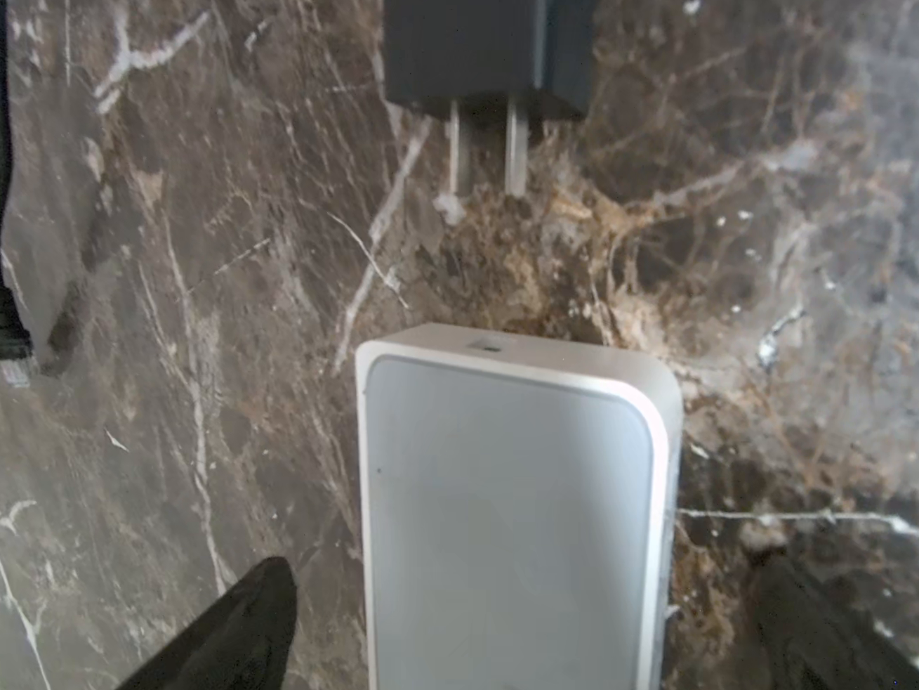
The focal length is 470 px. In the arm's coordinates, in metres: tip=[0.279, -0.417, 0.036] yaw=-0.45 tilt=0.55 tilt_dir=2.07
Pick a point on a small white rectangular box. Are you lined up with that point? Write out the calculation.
Small white rectangular box: at (519, 438)
Going straight down, the gripper lands at: (527, 582)
Error right in the image ≈ -0.001 m
Error up in the image ≈ 0.028 m
Image right, in the arm's axes = (cos(yaw), sin(yaw)) = (cos(-0.45), sin(-0.45)) = (0.900, -0.435)
Image up, in the arm's axes = (-sin(yaw), cos(yaw)) = (0.435, 0.900)
Move = error right × image right + error up × image up = -0.001 × (0.900, -0.435) + 0.028 × (0.435, 0.900) = (0.011, 0.026) m
Goal = tip + move = (0.279, -0.417) + (0.011, 0.026) = (0.290, -0.391) m
Distance to move = √(0.011² + 0.026²) = 0.028 m
Lined up (within 0.02 m)? 0.028 ≥ 0.02, so no
